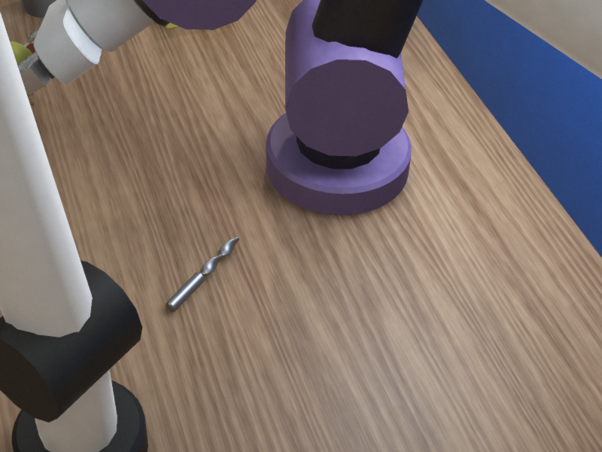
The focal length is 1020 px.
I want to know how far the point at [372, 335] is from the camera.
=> approximately 86.0 cm
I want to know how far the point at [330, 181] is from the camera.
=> approximately 94.4 cm
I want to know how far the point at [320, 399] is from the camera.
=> approximately 81.1 cm
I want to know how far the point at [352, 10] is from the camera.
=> approximately 84.3 cm
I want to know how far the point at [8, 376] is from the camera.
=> approximately 65.7 cm
